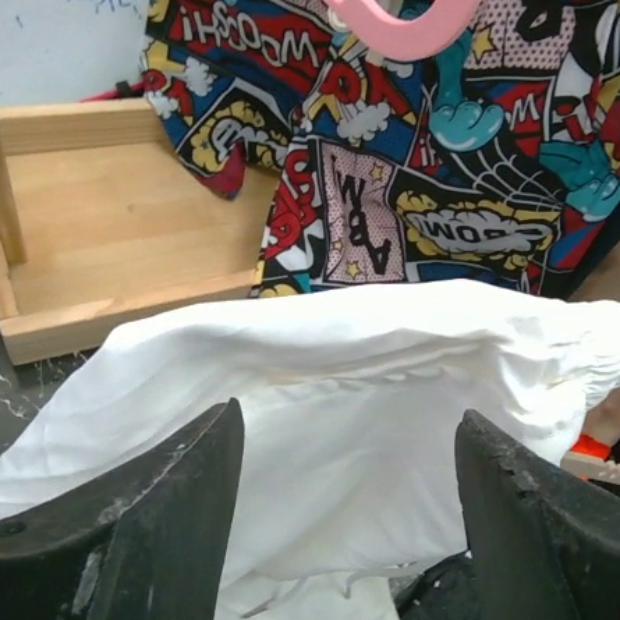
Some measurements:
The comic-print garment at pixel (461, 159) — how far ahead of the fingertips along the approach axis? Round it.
35 cm
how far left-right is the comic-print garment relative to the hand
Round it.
right by 9 cm
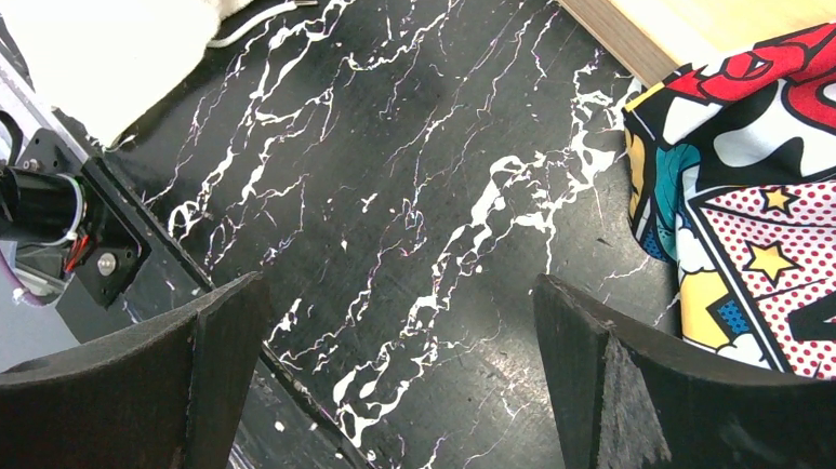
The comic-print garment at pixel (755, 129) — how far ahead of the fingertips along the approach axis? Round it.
8 cm
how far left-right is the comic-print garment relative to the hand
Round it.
right by 16 cm
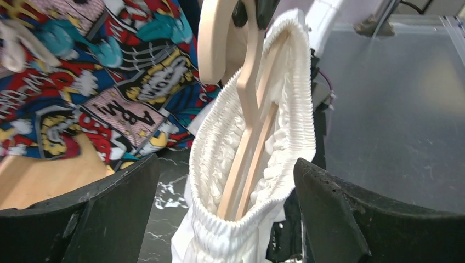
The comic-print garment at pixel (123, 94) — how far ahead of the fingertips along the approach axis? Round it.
28 cm
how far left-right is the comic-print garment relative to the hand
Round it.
left by 21 cm
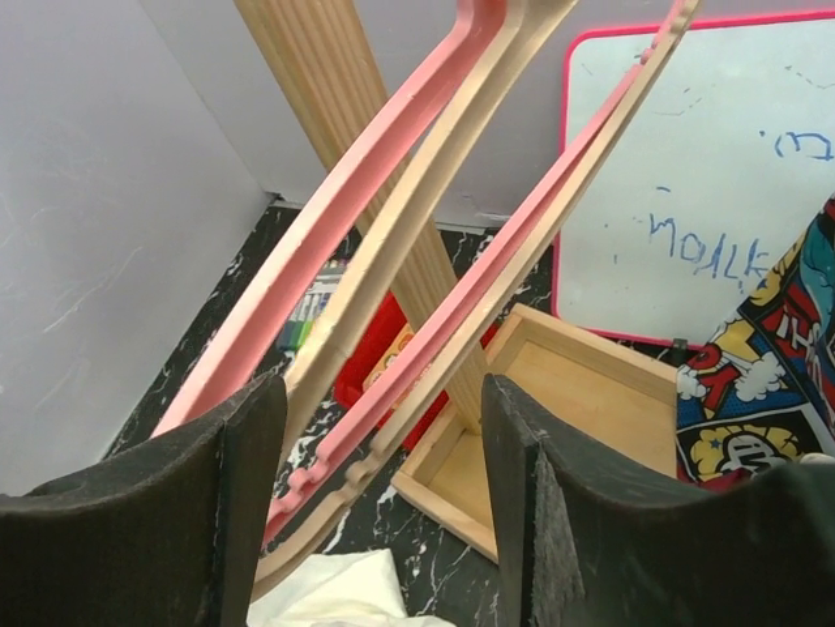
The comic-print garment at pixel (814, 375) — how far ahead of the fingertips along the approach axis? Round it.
15 cm
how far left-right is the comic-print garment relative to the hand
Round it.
right by 32 cm
